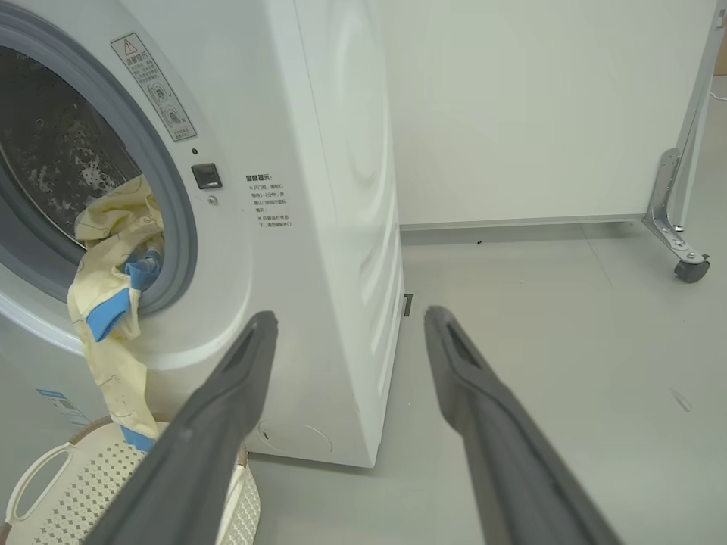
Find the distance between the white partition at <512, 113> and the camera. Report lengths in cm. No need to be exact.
81 cm
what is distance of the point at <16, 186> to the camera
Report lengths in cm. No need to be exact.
46 cm
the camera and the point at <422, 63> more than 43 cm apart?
Yes
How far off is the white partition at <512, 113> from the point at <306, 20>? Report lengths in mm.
660 mm
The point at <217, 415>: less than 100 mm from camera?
Yes
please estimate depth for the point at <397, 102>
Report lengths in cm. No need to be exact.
81 cm
